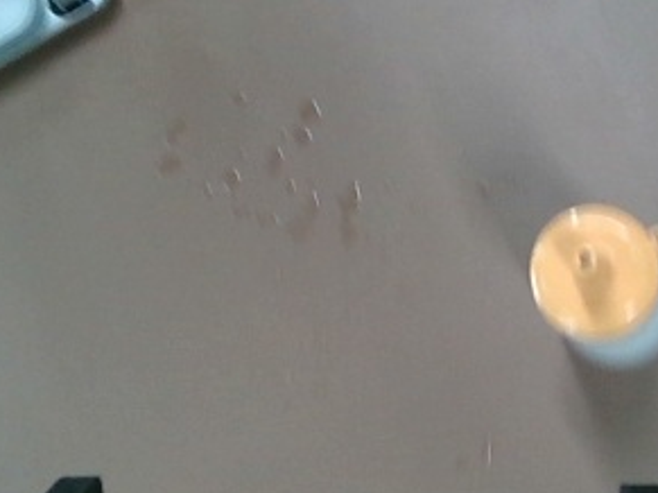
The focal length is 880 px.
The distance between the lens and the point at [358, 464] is 53.8 cm.
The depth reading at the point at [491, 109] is 54.0 cm.
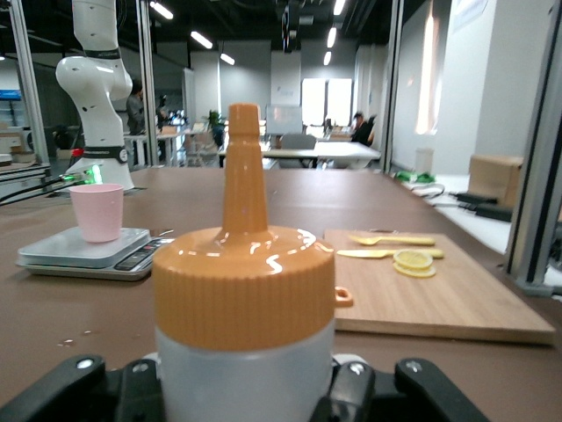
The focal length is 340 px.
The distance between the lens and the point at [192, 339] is 8.1 cm.
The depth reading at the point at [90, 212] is 50.7 cm.
